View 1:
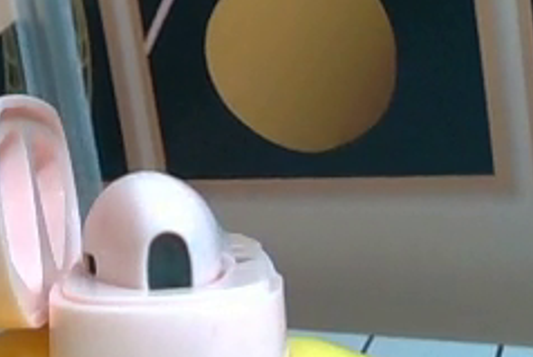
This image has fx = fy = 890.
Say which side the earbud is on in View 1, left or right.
Left
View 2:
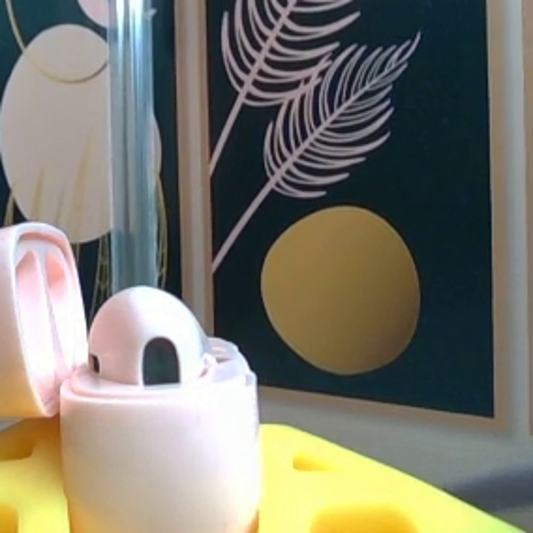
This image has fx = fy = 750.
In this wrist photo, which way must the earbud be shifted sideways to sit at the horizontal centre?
Right
